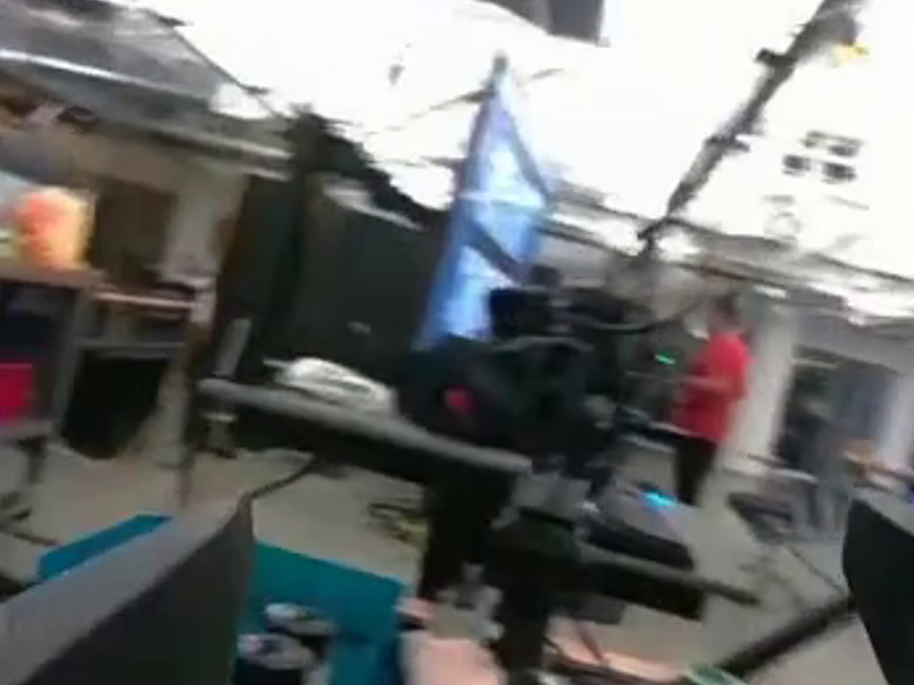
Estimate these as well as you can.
Tool tip moves 14 centimetres along its heading. Still short of the lid at (272, 659) afterwards? Yes or no? Answer: yes
Left or right: where is the lid at (272, 659) relative to the jaws? Answer: left
